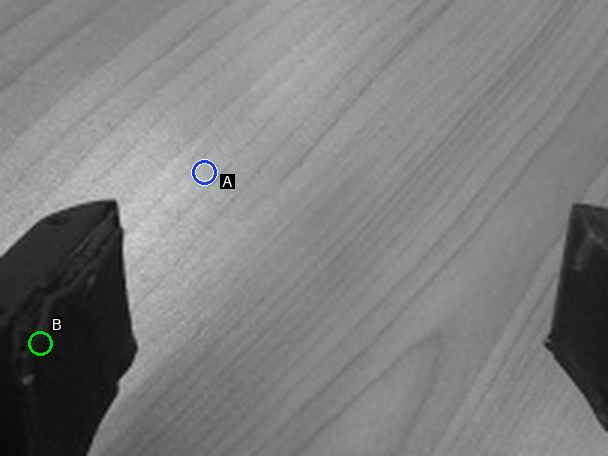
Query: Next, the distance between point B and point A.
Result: About 91 millimeters apart.
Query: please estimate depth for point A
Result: 160 millimeters or so.
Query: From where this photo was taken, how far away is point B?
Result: That's 73 millimeters.
